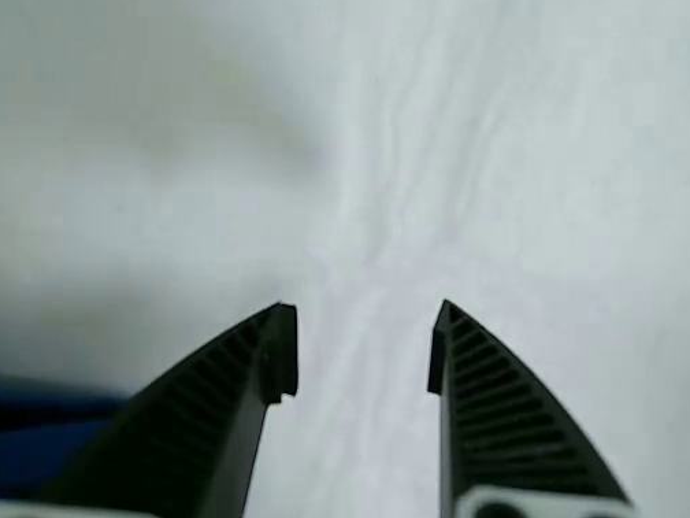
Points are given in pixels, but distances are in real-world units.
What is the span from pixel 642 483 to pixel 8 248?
7.82 inches

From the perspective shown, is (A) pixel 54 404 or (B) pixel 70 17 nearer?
(B) pixel 70 17

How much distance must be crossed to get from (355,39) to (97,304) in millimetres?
99

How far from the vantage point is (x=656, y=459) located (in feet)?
0.64

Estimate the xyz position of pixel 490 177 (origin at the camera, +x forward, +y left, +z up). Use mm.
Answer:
(156, -37, 21)

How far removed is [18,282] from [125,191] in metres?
0.04

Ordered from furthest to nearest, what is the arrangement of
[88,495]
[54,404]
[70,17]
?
[54,404], [70,17], [88,495]

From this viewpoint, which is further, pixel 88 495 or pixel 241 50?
pixel 241 50

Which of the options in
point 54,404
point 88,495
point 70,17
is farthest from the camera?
point 54,404

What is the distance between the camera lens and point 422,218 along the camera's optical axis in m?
0.16

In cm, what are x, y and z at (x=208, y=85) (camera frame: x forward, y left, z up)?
(14.5, 3.2, 4.1)

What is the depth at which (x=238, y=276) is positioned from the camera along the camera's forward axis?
0.17m

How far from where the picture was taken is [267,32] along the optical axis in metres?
0.14

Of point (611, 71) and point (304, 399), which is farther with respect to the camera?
point (304, 399)

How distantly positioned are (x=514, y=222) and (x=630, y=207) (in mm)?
29

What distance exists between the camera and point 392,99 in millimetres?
147

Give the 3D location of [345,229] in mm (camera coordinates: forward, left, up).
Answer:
(161, 0, 8)

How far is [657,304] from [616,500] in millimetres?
107

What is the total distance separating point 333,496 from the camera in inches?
7.84

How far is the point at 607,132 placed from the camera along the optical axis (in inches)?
5.99

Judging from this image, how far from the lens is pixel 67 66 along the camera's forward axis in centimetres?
14.3

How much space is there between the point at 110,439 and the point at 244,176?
81 mm

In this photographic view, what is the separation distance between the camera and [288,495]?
0.651ft
